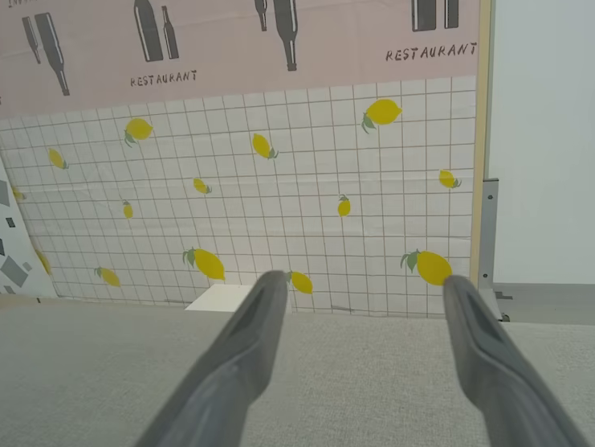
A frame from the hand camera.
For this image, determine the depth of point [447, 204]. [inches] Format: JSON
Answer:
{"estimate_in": 32.8}
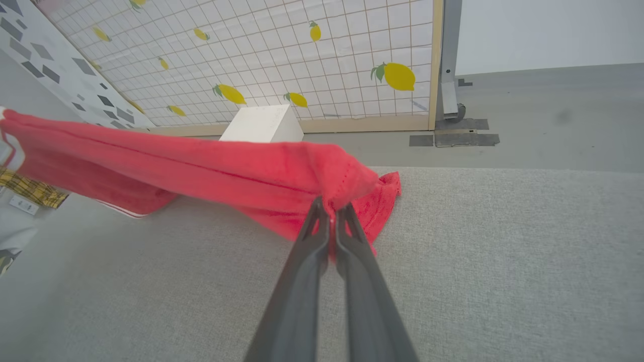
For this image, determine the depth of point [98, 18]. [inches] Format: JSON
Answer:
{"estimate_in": 30.5}
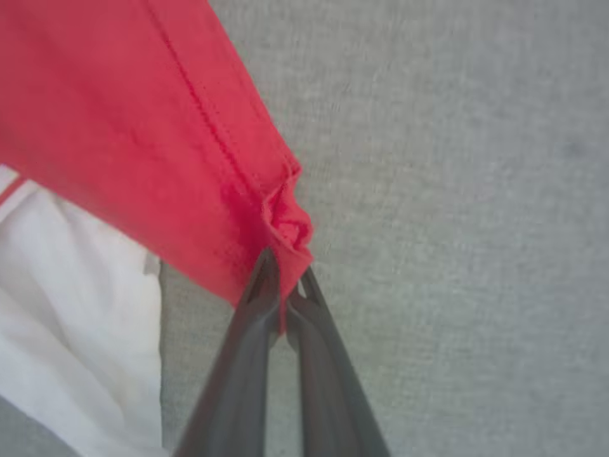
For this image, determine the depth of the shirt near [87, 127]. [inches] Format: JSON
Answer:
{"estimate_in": 4.0}
